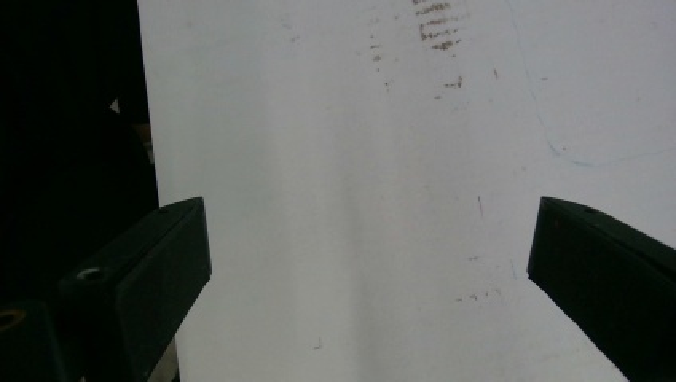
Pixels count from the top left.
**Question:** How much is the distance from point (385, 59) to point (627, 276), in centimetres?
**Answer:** 24.1cm.

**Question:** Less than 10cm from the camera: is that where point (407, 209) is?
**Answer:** No.

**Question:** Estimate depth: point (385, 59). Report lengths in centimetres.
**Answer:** 27.5cm.

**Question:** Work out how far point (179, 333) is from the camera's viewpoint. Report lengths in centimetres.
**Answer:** 24.7cm.

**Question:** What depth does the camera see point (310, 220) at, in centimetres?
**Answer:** 25.8cm.

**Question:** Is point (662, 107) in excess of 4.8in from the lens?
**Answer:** Yes.

